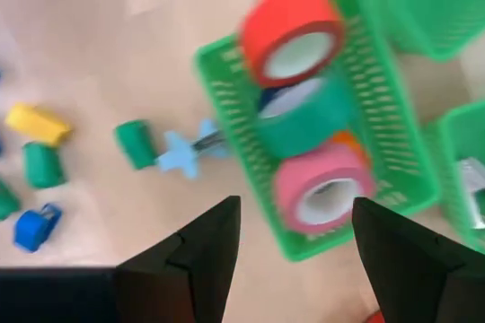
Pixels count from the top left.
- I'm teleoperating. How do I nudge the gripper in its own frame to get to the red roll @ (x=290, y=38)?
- 0.1 cm left; 6.3 cm up; 7.2 cm forward.
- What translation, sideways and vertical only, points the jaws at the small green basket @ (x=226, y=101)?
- 4.0 cm left; 2.6 cm up.
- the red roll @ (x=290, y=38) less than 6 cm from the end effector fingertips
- No.
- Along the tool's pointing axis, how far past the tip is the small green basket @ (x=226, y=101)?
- 9.2 cm.
